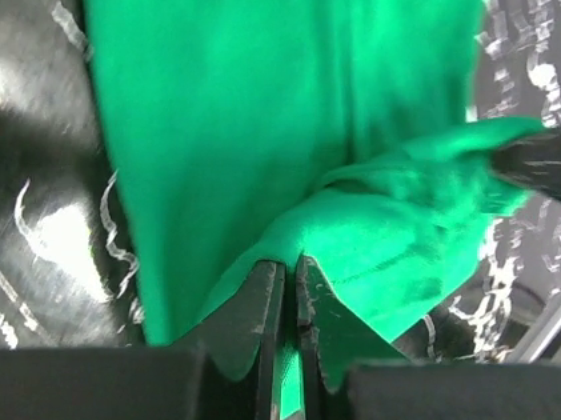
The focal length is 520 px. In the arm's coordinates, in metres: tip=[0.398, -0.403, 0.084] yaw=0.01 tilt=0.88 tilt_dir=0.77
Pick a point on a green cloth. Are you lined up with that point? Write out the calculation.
Green cloth: pixel (283, 18)
Going straight down, the gripper lands at: (186, 212)
Offset right in the image ≈ 0.048 m
Offset up in the image ≈ 0.069 m
Image right, in the arm's axes = (cos(yaw), sin(yaw)) = (cos(0.01), sin(0.01)) = (1.000, 0.010)
Image up, in the arm's axes = (-sin(yaw), cos(yaw)) = (-0.010, 1.000)
Move = offset right × image right + offset up × image up = 0.048 × (1.000, 0.010) + 0.069 × (-0.010, 1.000) = (0.047, 0.069) m
Goal = tip + move = (0.398, -0.403) + (0.047, 0.069) = (0.445, -0.334) m
Distance to move = √(0.047² + 0.069²) = 0.083 m
Lined up (within 0.02 m)? 0.083 ≥ 0.02, so no
